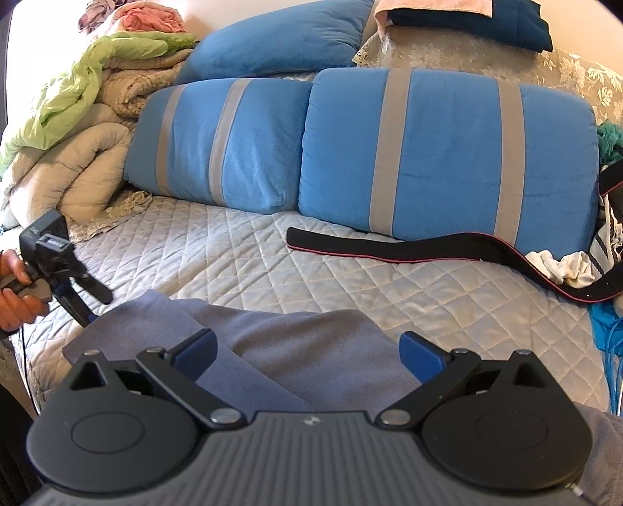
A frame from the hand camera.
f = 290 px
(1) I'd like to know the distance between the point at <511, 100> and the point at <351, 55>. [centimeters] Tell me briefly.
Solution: Just about 37.0 cm.
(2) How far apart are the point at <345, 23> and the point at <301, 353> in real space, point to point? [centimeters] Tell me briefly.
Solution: The distance is about 74.7 cm.
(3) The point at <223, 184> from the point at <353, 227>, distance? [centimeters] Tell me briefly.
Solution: approx 31.7 cm
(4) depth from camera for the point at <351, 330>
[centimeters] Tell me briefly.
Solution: Estimated at 28.1 cm.
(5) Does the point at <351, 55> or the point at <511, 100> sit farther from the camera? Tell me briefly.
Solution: The point at <351, 55> is further away.
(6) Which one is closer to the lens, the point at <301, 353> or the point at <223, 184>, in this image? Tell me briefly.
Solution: The point at <301, 353>, by the look of it.
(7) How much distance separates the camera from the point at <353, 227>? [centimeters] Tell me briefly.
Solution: I'd say 53.3 cm.
